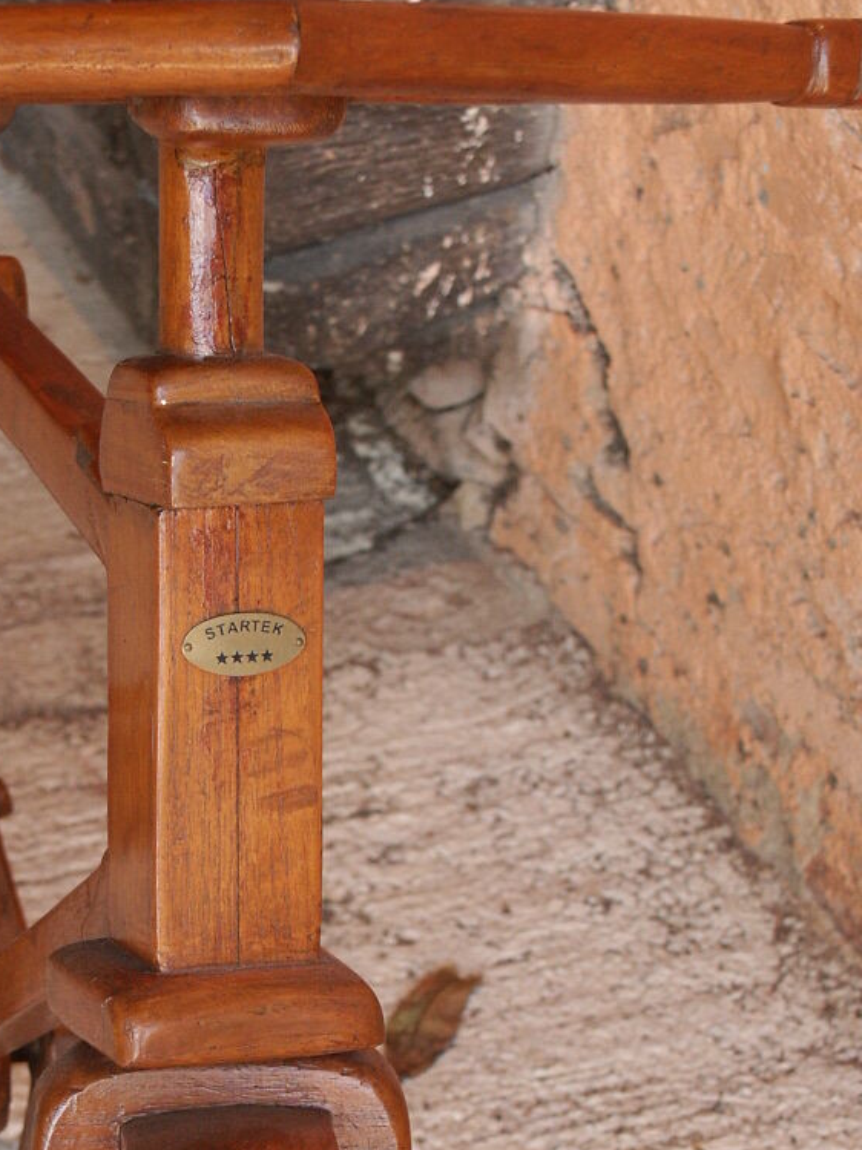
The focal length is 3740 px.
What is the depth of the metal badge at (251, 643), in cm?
116.5
